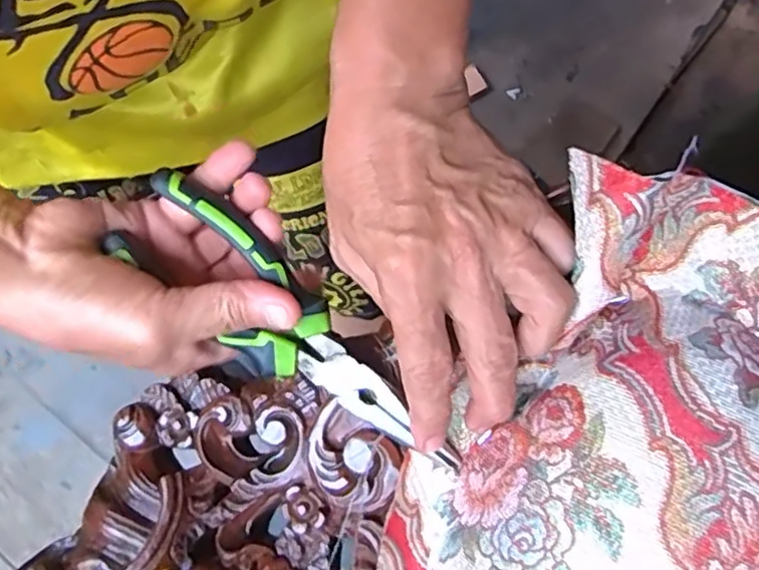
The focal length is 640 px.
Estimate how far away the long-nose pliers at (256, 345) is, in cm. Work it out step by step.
Edge pixels: (150, 181), (413, 446)
Physical span across the view ≈ 17.5 cm
Span in pixels = √((413 − 150)² + (446 − 181)²) = 373 px
Depth = focal length × physical span ÷ span in pixels = 640 × 17.5 ÷ 373 = 30.0 cm
